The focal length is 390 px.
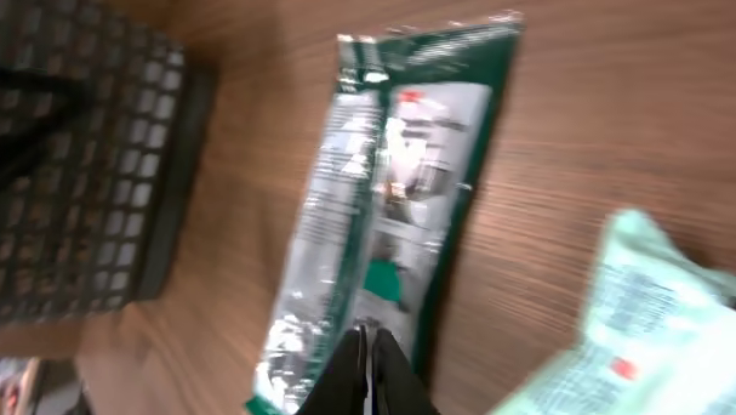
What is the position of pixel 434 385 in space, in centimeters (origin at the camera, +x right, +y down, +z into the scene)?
(3.7, 9.7, 21.5)

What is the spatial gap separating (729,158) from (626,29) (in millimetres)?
73

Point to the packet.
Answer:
(639, 327)

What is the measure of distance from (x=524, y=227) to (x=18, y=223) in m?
0.46

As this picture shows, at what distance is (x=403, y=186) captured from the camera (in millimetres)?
238

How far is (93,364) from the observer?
65.1 centimetres

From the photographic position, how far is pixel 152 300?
50.2 centimetres

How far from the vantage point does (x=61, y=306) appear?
1.414ft

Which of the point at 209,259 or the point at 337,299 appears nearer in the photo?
the point at 337,299

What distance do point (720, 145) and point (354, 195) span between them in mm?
188

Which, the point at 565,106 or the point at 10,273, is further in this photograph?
the point at 10,273

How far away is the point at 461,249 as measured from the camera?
8.63 inches

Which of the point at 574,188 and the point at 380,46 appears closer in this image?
the point at 574,188

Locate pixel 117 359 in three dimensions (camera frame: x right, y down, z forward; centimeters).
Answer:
(-36.9, 22.4, 57.6)

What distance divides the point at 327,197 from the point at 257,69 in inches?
8.72

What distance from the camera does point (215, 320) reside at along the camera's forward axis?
39.4cm

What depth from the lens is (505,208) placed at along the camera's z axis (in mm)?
205

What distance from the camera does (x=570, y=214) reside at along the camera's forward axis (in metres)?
0.18
